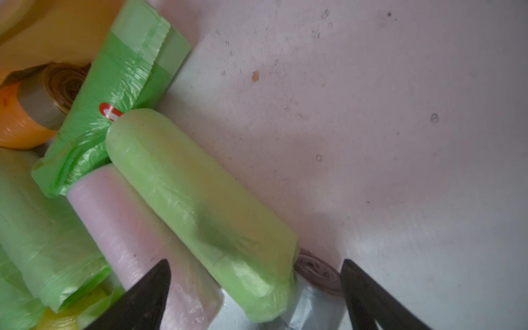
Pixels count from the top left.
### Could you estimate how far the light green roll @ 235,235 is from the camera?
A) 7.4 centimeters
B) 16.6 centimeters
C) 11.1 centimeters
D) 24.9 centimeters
C

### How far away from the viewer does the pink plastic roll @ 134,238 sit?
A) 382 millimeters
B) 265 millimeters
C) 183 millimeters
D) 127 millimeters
D

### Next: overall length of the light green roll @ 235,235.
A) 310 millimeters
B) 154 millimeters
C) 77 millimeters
B

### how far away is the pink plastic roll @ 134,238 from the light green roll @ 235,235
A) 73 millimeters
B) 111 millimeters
A

